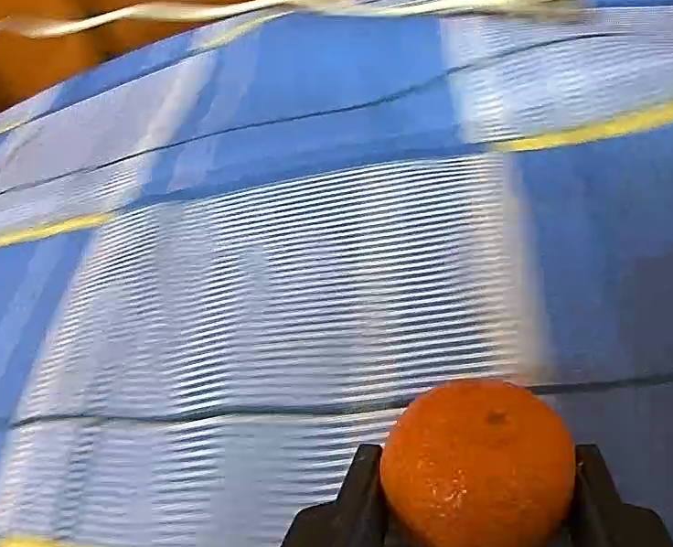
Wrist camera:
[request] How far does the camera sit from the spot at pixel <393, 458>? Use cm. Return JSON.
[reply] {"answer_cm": 10.4}
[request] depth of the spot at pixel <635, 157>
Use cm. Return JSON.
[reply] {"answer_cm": 17.9}
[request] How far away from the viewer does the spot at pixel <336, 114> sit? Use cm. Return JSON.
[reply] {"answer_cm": 25.4}
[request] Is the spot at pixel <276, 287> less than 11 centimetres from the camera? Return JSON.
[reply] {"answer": false}
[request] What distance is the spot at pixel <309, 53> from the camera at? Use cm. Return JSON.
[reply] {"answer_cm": 29.0}
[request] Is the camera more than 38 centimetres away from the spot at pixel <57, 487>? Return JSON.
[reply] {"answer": false}
